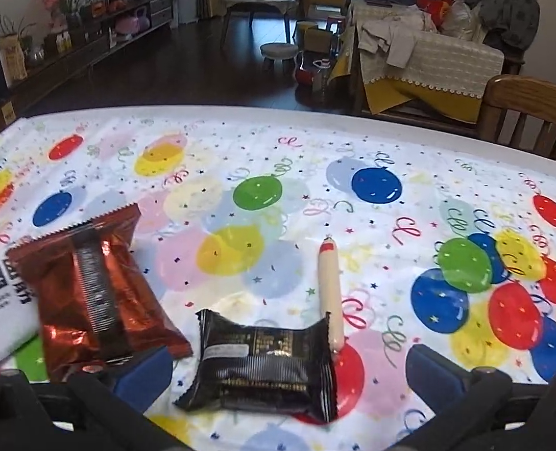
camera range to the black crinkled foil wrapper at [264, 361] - 6.5in
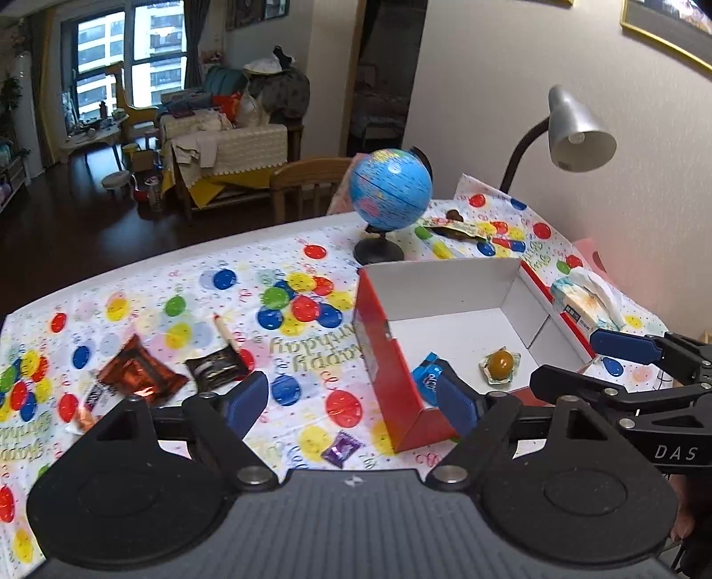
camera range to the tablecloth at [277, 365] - 16.7in
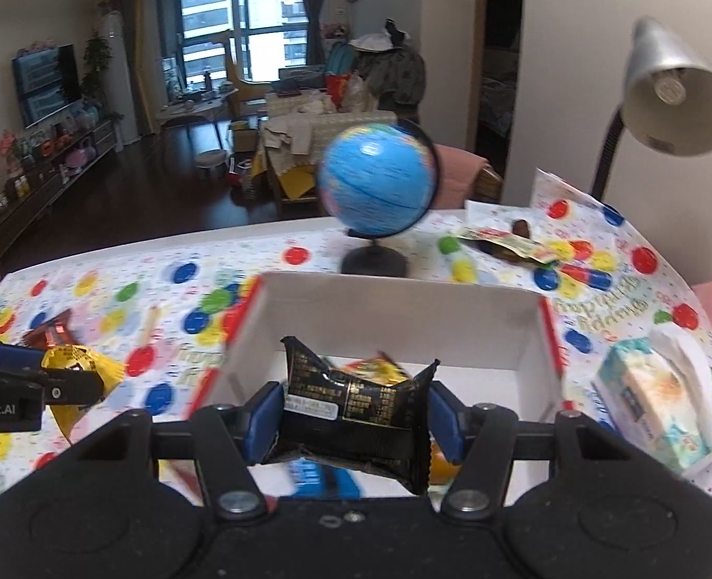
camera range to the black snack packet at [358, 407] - 5.1in
